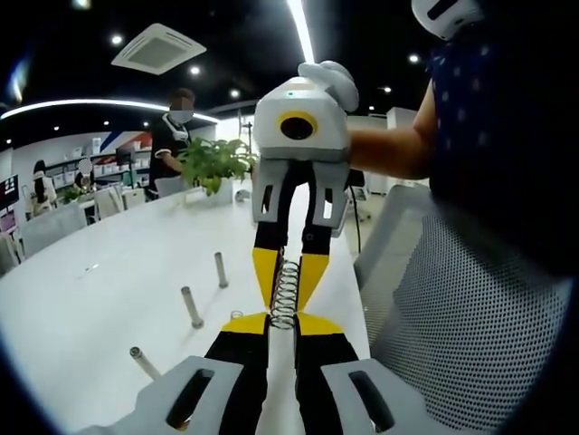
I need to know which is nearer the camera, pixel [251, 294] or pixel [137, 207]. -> pixel [251, 294]
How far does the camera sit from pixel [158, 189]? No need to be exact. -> 1.2 metres
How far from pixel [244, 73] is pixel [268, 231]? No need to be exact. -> 4.0 metres
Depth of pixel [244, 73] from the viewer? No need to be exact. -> 2.8 metres
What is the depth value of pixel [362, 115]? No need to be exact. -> 4.2 metres
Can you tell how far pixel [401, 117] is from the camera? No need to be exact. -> 3.2 metres
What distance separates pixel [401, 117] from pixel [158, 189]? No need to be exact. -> 4.6 metres
